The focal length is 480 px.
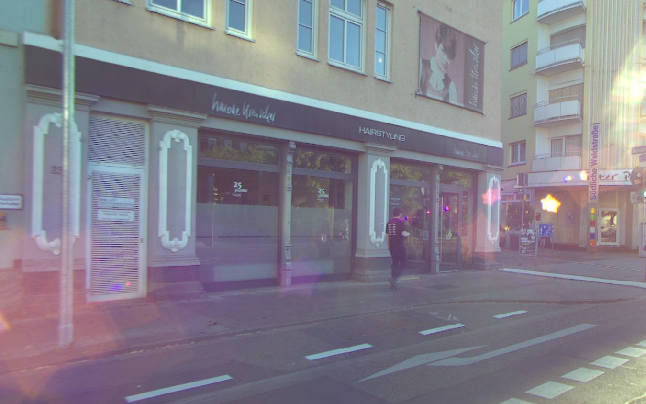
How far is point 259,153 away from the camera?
39.2ft

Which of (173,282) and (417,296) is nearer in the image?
(173,282)

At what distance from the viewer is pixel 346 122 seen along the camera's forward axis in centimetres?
1087

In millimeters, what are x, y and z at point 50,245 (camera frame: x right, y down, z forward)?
(-4000, 634, 7317)

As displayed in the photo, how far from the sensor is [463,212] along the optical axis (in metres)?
14.3

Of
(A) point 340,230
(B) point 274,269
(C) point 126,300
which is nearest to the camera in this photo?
(C) point 126,300

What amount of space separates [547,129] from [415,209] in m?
15.8

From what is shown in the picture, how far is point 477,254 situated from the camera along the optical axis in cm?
1451

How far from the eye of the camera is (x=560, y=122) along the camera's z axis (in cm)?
2829

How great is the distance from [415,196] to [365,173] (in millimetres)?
7802

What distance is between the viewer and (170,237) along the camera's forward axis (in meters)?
8.48

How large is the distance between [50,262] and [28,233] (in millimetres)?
501

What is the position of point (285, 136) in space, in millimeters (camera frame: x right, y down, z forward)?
(-750, -1305, 10021)

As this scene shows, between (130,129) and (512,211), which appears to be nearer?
(130,129)

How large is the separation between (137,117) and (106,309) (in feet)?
10.3

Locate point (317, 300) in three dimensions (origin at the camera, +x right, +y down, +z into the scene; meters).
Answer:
(-0.09, 1.71, 8.57)

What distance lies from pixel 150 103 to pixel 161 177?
1200 millimetres

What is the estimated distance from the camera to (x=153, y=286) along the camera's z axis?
831 cm

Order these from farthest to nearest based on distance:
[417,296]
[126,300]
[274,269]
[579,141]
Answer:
[579,141] → [274,269] → [417,296] → [126,300]

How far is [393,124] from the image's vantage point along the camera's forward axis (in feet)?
38.5

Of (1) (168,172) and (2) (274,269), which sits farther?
(2) (274,269)

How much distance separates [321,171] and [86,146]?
4.84 meters

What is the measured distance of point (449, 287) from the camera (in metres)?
10.5
